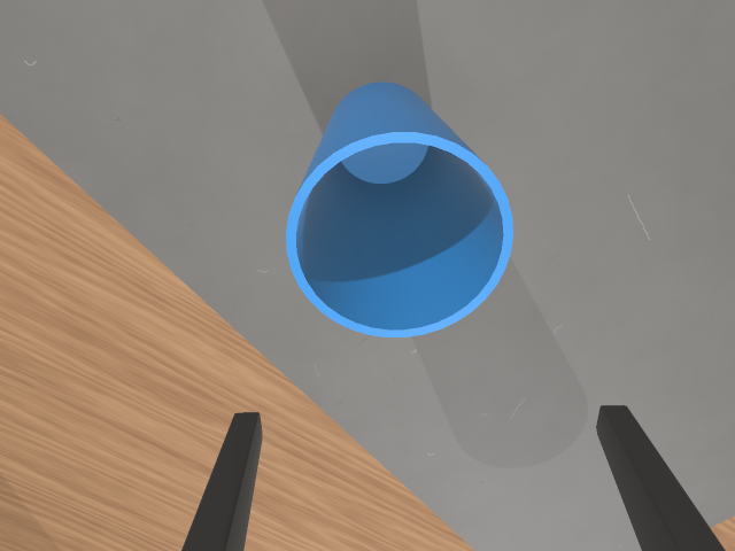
[request] Estimate the true distance between the surface at 121,470 and the cup at 396,218. Answer in cm.
[reply] 23.5 cm
[request] Estimate the true distance between the surface at 167,312 and the surface at 310,255. Answer in cm.
[reply] 14.9 cm
[request] Estimate the true distance between the surface at 428,392 and the surface at 238,36. Answer in cm.
[reply] 20.5 cm
[request] Estimate the true distance between the surface at 183,201 and the surface at 265,432. Answer in cm.
[reply] 14.4 cm
